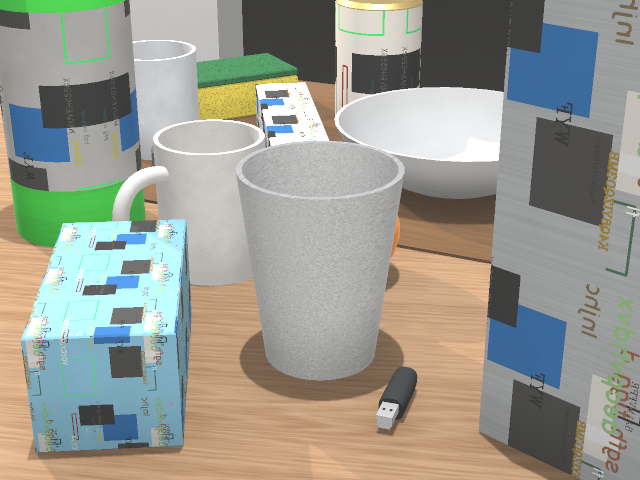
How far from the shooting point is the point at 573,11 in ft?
1.301

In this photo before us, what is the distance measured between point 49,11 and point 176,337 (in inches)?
10.26

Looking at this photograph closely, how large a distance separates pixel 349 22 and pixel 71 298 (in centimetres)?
45.5

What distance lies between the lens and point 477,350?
568 millimetres

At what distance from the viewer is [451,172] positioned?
709 mm

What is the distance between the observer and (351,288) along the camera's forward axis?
515mm

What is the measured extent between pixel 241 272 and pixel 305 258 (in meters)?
0.146

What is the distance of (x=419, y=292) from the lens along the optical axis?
0.631m

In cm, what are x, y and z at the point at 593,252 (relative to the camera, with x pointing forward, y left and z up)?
(42.3, -11.1, -0.5)

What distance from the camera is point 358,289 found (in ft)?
1.699

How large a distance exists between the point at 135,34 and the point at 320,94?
118.9cm

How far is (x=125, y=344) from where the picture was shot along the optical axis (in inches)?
18.22

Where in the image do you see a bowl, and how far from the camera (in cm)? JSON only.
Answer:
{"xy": [433, 135], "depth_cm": 85.1}

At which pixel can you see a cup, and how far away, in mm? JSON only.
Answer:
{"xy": [320, 251], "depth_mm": 500}

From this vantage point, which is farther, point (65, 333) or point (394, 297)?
point (394, 297)

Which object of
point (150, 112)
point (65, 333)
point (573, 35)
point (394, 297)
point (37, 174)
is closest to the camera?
point (573, 35)

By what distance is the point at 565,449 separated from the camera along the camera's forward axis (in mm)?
464

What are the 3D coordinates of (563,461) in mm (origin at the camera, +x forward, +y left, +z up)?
(467, -109, -99)

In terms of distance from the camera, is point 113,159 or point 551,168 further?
point 113,159
